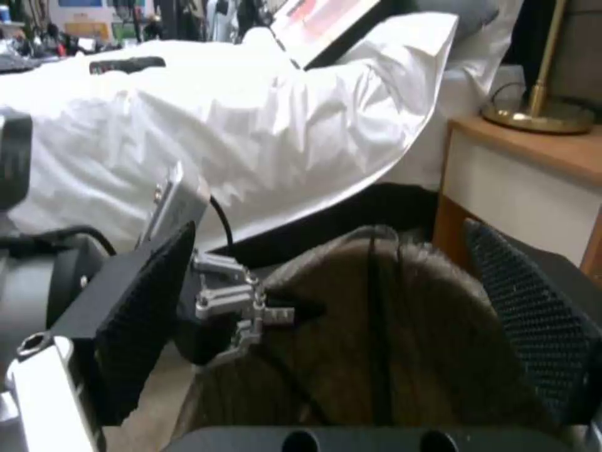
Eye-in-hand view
Which one's further back, the surface at column 172, row 400 or the surface at column 19, row 188? -> the surface at column 172, row 400
Estimate how far from the lens the surface at column 217, row 85 is. -> approximately 657 mm
Looking at this photo, what's the depth of the surface at column 244, row 126? -> approximately 652 mm
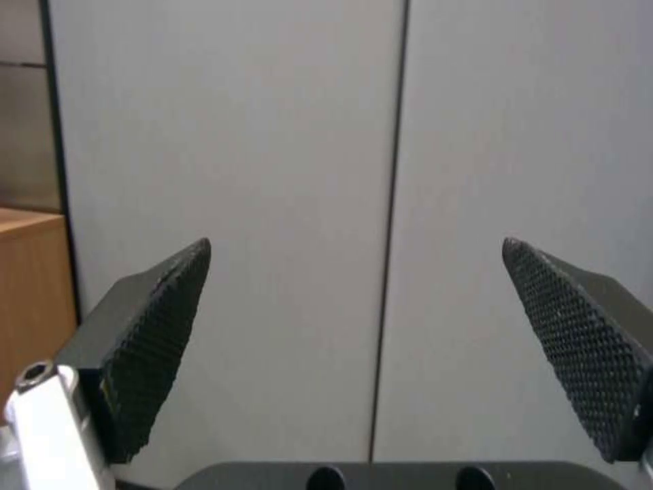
Which one's further back, the surface at column 177, row 394 or the surface at column 528, row 368? -> the surface at column 177, row 394
Estimate how far from the lens the surface at column 46, row 334 is. -> approximately 575 mm
Looking at this photo, what's the depth of the surface at column 492, row 263? -> approximately 479 mm
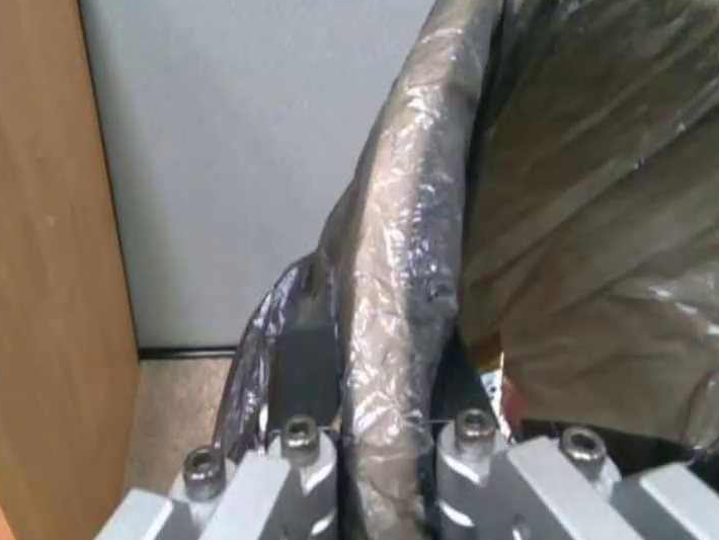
Which one's further back, the surface at column 82, row 525 or the surface at column 610, row 186? -> the surface at column 82, row 525
Estimate how far from the lens the surface at column 80, row 54 is. -> approximately 455 mm
Looking at this photo, what's the depth of the surface at column 630, row 258? -> approximately 222 mm
